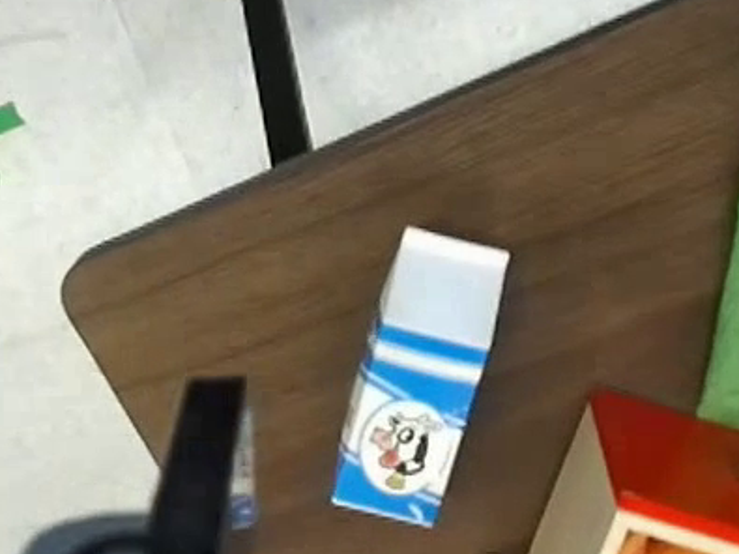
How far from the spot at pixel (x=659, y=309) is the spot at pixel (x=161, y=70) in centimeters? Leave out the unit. 82.4
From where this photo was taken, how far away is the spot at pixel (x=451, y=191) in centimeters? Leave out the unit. 50.1
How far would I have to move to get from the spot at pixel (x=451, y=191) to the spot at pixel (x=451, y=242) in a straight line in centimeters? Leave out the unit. 2.6
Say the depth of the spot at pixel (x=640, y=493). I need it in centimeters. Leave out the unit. 44.0
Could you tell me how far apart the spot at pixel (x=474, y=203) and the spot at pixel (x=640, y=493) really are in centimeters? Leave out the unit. 12.5
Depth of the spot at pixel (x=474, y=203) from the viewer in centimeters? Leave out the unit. 50.2
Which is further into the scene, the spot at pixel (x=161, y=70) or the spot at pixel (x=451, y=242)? spot at pixel (x=161, y=70)
